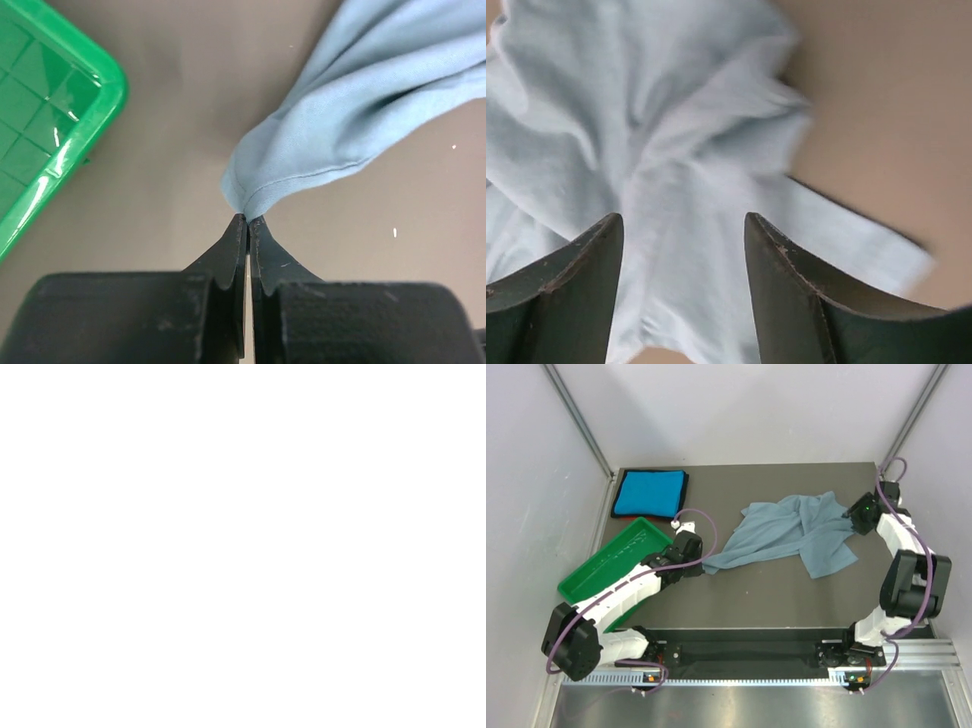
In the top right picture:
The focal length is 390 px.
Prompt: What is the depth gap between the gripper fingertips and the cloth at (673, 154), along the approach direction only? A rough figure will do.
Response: Along where the gripper points, the separation between its tips and the cloth at (673, 154) is 0.09 metres.

